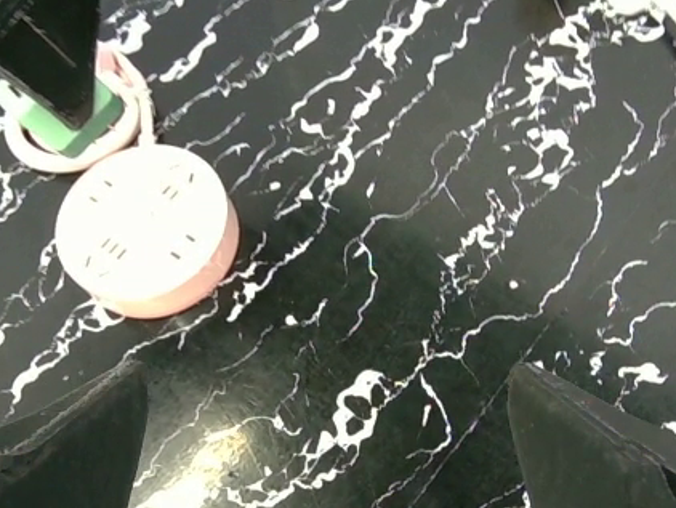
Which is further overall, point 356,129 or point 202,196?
point 356,129

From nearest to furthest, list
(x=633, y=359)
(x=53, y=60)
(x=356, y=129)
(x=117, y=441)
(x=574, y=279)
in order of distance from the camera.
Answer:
(x=117, y=441), (x=53, y=60), (x=633, y=359), (x=574, y=279), (x=356, y=129)

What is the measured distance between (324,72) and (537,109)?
0.141m

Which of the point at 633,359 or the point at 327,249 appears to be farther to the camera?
the point at 327,249

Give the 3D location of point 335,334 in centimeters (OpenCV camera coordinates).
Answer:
(-0.1, 4.5, 34.7)

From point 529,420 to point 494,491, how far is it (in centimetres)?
19.2

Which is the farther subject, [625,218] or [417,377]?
[625,218]

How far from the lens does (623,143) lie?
15.22 inches

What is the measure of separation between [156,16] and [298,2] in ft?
0.346

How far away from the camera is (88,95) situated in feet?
0.973

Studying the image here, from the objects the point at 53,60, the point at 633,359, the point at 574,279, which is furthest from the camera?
the point at 574,279

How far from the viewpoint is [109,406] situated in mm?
123

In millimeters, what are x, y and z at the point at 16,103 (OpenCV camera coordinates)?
(-208, -97, 410)

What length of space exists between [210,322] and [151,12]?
254 millimetres

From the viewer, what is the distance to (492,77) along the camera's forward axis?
16.44 inches

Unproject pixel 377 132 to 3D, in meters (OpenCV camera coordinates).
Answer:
(0.025, -0.077, 0.406)

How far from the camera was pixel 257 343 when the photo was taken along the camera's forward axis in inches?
13.71

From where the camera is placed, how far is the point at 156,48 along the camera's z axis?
0.454 m

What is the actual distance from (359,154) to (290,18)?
0.129 meters

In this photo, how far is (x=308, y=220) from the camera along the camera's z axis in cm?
38.1

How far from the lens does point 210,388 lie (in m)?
0.339

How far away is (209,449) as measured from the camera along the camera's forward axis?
324 millimetres

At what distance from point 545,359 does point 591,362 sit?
0.024 meters
